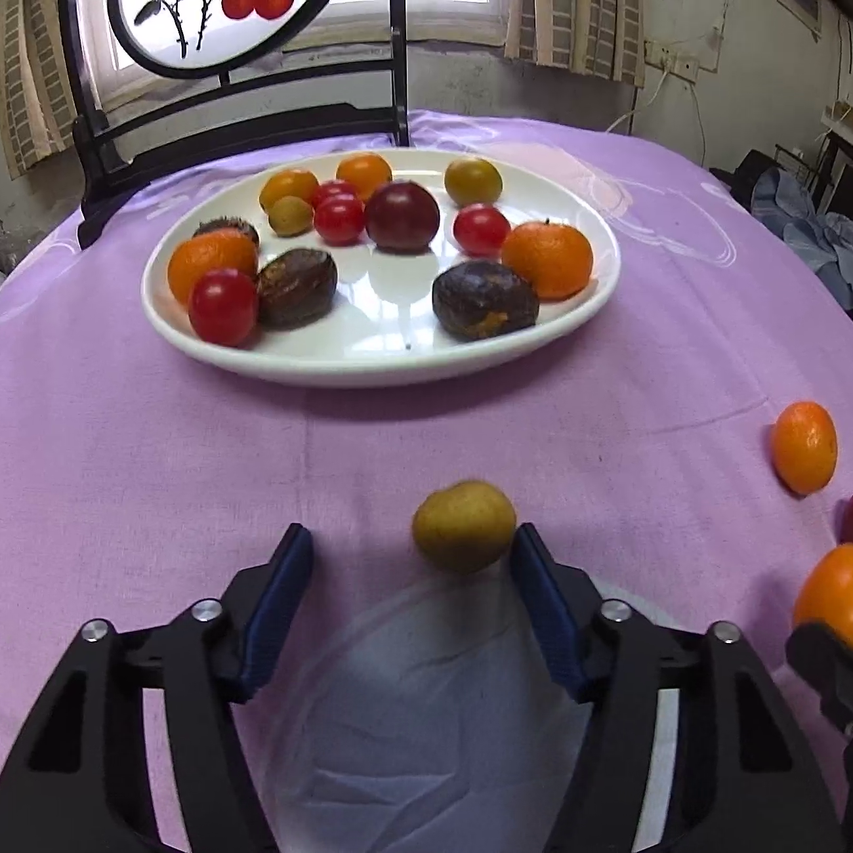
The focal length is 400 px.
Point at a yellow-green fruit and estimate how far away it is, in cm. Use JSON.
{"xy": [465, 525], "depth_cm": 10.6}
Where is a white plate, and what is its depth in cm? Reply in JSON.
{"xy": [381, 336], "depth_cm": 16.8}
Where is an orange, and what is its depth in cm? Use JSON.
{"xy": [552, 256], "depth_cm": 15.9}
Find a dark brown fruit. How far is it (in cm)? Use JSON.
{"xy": [479, 300], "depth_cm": 14.1}
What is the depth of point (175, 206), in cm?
28.6
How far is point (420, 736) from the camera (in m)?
0.090
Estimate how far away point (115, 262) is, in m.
0.237
